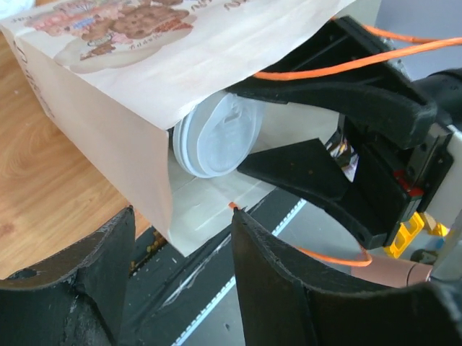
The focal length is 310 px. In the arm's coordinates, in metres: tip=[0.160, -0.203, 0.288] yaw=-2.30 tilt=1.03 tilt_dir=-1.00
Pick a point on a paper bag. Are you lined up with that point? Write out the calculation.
Paper bag: at (125, 60)
Spot straight below the gripper: (93, 203)
Gap right in the picture: about -0.018 m, ignoring height (the point only appears right of the landing spot because of the viewpoint)
Gap up in the picture: about 0.092 m
Picture right, in the arm's axes = (cos(yaw), sin(yaw)) = (cos(-2.30), sin(-2.30)) = (-0.666, -0.746)
Picture up, in the arm's axes = (-sin(yaw), cos(yaw)) = (0.746, -0.666)
Move = gap right * picture right + gap up * picture up = -0.018 * (-0.666, -0.746) + 0.092 * (0.746, -0.666) = (0.081, -0.048) m
Goal = tip + move = (0.160, -0.203) + (0.081, -0.048) = (0.241, -0.251) m
Distance to move = sqrt(0.081^2 + (-0.048)^2) = 0.094 m
Lined up (within 0.02 m)? 0.094 >= 0.02, so no
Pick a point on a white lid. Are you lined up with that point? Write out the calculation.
White lid: at (217, 131)
Spot straight below the gripper: (93, 203)
Gap right in the picture: about 0.054 m
Gap up in the picture: about 0.057 m
Picture right, in the arm's axes = (cos(yaw), sin(yaw)) = (cos(-2.30), sin(-2.30)) = (-0.666, -0.746)
Picture up, in the arm's axes = (-sin(yaw), cos(yaw)) = (0.746, -0.666)
Move = gap right * picture right + gap up * picture up = 0.054 * (-0.666, -0.746) + 0.057 * (0.746, -0.666) = (0.007, -0.078) m
Goal = tip + move = (0.160, -0.203) + (0.007, -0.078) = (0.167, -0.281) m
Distance to move = sqrt(0.007^2 + (-0.078)^2) = 0.078 m
Lined up (within 0.02 m)? 0.078 >= 0.02, so no
